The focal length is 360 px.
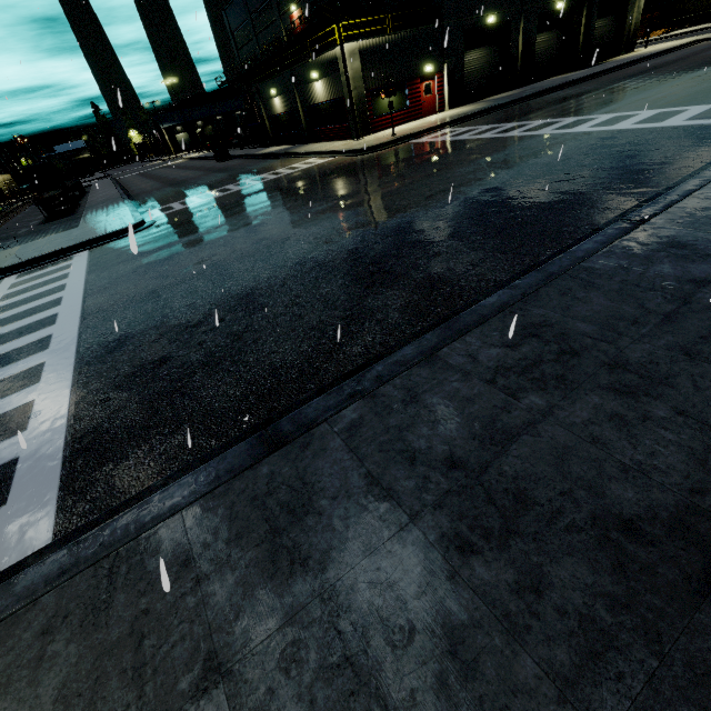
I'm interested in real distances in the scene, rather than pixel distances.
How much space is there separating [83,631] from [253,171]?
2600 cm

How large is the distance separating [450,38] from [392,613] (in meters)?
32.8

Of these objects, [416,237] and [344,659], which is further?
[416,237]

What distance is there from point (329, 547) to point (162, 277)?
8.76 m

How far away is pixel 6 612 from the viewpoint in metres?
2.48

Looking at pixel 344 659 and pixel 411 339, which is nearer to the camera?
pixel 344 659

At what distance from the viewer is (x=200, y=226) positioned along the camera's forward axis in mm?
13109

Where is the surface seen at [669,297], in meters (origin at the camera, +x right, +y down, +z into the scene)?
(3.31, -0.62, 3.75)

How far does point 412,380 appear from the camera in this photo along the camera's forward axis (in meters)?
3.55

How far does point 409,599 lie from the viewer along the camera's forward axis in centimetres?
206

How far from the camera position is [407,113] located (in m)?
25.1

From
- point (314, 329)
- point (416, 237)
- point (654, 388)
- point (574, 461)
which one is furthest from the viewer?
point (416, 237)

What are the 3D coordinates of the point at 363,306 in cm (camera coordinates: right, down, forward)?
(13, -77, 557)

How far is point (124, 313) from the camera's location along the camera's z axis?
24.6 ft

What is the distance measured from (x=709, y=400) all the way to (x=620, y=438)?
79 centimetres

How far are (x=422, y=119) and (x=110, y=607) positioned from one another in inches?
1177

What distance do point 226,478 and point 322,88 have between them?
1163 inches

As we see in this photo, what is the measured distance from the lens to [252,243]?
973 centimetres

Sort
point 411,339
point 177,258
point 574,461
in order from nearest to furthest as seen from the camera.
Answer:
point 574,461, point 411,339, point 177,258

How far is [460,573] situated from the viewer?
83.0 inches

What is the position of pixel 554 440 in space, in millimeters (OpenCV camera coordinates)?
(1505, 642, 2684)

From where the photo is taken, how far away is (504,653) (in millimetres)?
1787
